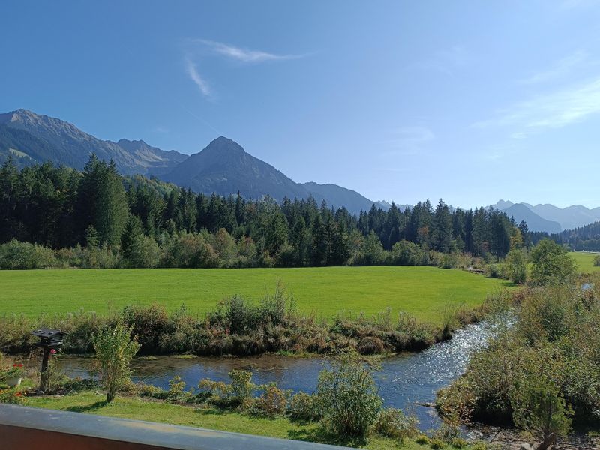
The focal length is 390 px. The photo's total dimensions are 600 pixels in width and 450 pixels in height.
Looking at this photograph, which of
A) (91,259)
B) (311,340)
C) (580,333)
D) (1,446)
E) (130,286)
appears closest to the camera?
(1,446)

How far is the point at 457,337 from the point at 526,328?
1052cm

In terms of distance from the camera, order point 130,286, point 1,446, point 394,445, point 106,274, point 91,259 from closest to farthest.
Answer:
point 1,446 < point 394,445 < point 130,286 < point 106,274 < point 91,259

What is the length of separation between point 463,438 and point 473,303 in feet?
109

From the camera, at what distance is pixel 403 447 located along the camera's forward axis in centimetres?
1243

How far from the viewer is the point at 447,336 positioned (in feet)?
103

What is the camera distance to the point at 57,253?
6681cm

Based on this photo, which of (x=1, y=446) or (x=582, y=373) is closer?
(x=1, y=446)

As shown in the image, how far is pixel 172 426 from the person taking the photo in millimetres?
1735

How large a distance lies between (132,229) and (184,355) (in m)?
57.3

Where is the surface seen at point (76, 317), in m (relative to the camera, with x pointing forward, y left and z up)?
(27.62, 15.94, -6.59)

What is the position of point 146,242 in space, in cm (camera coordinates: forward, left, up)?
(7181, 2838, -326)

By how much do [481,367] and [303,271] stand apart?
183ft

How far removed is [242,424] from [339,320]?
59.3 ft

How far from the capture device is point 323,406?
13812mm

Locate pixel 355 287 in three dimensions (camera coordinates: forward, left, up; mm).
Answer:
(52469, -7453, -8467)

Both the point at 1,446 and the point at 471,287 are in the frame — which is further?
the point at 471,287

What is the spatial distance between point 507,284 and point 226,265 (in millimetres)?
50968

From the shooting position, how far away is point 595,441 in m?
13.3

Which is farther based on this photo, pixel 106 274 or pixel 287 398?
pixel 106 274

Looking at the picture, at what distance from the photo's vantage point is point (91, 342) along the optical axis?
82.8 ft

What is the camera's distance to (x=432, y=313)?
123 feet

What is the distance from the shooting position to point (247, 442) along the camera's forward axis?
1.67m
